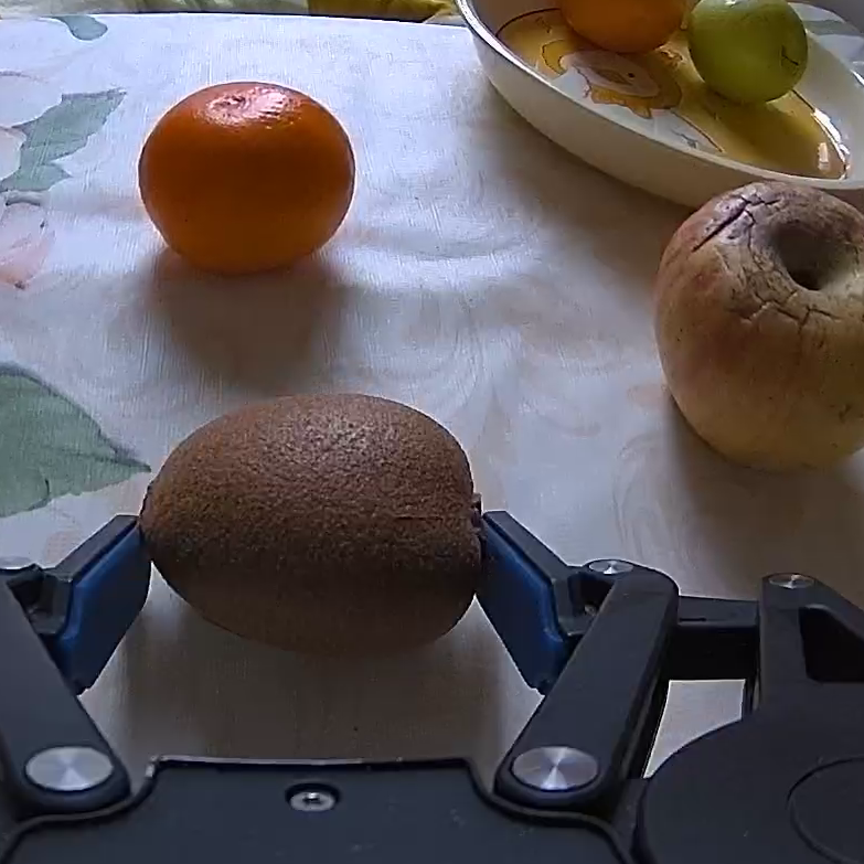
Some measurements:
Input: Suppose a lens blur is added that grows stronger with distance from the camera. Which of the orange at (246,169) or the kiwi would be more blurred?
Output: the orange
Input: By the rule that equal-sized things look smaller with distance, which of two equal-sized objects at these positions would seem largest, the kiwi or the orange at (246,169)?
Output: the kiwi
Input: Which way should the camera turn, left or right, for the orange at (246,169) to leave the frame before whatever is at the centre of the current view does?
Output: right
